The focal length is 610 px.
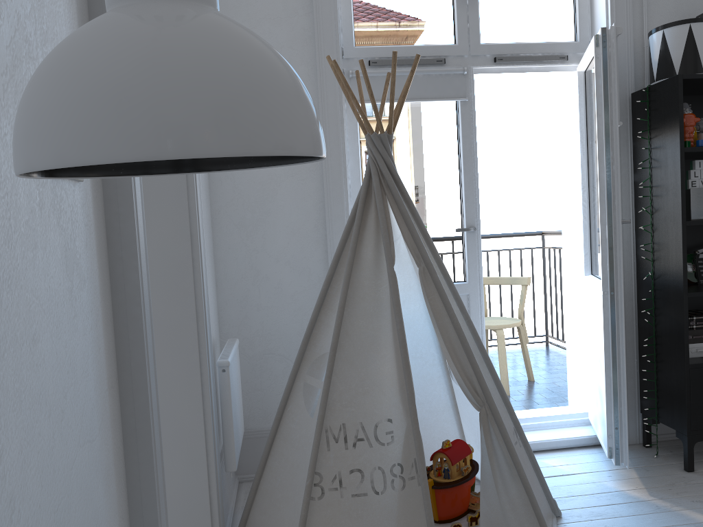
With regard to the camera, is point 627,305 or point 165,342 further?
point 627,305

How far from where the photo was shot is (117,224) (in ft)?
3.49

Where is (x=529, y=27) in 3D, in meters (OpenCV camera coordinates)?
(0.87, -1.17, 2.97)

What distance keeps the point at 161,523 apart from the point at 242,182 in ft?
5.93

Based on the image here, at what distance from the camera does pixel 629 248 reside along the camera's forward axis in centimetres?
290

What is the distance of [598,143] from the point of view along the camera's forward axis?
2474mm

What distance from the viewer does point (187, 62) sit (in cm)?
33

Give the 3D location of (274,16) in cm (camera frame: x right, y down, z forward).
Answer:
(-34, -111, 269)

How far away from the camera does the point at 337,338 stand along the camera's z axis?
1939 millimetres

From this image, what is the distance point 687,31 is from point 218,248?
2203 mm

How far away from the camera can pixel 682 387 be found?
103 inches

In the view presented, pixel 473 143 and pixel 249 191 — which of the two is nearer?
pixel 249 191

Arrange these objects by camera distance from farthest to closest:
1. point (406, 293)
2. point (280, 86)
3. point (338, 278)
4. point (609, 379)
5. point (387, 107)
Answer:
1. point (387, 107)
2. point (609, 379)
3. point (406, 293)
4. point (338, 278)
5. point (280, 86)

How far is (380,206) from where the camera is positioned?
2028 mm

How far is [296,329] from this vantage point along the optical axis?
2.78 m

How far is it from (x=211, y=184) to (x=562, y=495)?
197 centimetres

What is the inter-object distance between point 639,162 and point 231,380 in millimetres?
2073

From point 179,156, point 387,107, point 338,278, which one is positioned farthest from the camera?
point 387,107

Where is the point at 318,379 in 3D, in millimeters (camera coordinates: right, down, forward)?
(-114, 383, 2091)

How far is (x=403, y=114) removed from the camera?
2.92m

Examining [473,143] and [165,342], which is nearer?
[165,342]

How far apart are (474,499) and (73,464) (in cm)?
185

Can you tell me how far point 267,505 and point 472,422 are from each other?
848 millimetres
